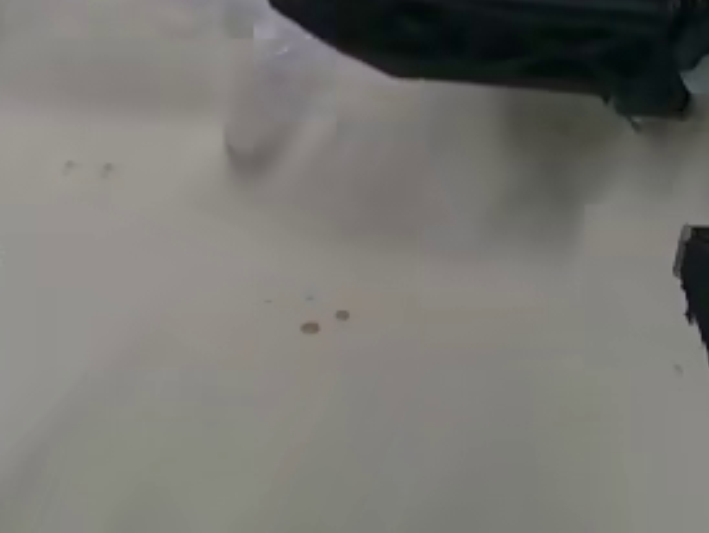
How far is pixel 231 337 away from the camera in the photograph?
8.02 inches

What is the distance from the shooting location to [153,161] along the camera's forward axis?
0.238m

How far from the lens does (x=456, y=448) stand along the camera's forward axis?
19.2cm

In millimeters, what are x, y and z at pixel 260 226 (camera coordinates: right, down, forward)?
(-21, -9, 228)

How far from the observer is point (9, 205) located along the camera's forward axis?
22.0 cm

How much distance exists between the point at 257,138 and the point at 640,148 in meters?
0.098

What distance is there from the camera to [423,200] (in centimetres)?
24.1

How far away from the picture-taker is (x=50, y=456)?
0.583 feet

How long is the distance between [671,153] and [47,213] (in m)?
0.156

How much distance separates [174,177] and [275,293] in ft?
0.139

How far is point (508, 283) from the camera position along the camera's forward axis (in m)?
0.225

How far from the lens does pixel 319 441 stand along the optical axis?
18.9cm

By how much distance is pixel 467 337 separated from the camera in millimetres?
212

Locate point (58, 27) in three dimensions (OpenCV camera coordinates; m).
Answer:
(-0.082, -0.066, 0.271)

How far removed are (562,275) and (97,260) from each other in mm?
100

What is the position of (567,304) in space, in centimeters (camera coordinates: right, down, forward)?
(4.4, 0.8, 22.3)

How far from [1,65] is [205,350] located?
10.8 cm

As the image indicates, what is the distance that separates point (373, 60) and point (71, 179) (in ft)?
0.254
